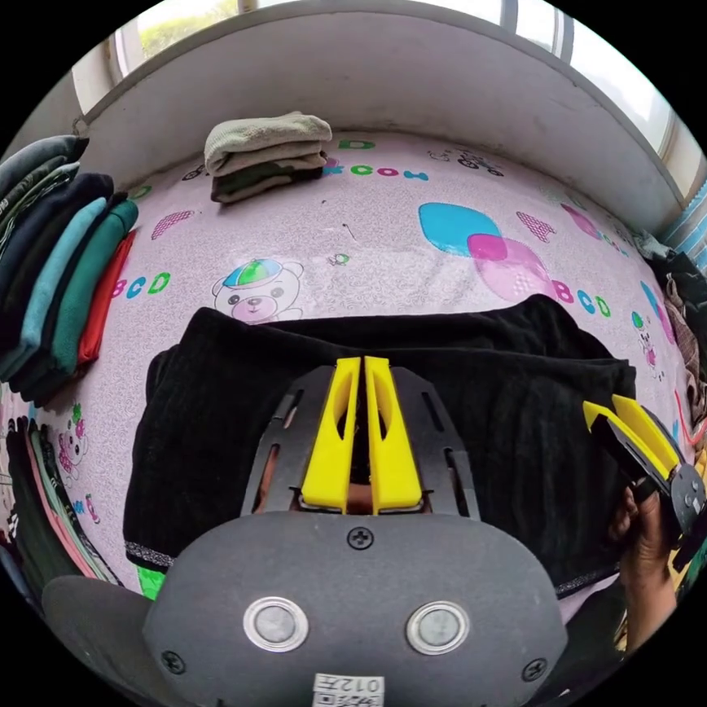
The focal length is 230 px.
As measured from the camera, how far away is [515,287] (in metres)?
0.277

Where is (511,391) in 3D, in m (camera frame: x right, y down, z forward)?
(0.152, 0.035, 0.187)

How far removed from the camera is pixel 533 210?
15.13 inches

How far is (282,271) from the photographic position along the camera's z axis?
284 mm

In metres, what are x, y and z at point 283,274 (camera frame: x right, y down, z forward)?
(-0.092, -0.104, 0.282)

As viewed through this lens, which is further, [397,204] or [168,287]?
[397,204]

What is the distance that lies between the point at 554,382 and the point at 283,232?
16.09 inches

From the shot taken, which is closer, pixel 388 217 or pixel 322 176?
pixel 388 217

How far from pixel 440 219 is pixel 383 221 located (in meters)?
0.100

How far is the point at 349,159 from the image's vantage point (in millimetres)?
439

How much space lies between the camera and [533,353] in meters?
0.214

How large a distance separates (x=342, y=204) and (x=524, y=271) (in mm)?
317

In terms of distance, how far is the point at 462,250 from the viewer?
303 millimetres

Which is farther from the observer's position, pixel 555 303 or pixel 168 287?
pixel 168 287

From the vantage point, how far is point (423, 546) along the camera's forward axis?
0.042 m

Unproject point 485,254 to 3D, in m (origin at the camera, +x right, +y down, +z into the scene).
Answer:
(0.203, -0.154, 0.302)

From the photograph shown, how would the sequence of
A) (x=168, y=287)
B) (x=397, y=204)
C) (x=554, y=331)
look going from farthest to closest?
(x=397, y=204)
(x=168, y=287)
(x=554, y=331)

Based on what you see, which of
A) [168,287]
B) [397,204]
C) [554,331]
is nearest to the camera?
[554,331]

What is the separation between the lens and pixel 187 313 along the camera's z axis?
264mm

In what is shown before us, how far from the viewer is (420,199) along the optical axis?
1.181ft

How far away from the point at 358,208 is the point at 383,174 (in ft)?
0.515

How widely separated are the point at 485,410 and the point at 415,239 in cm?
25.5
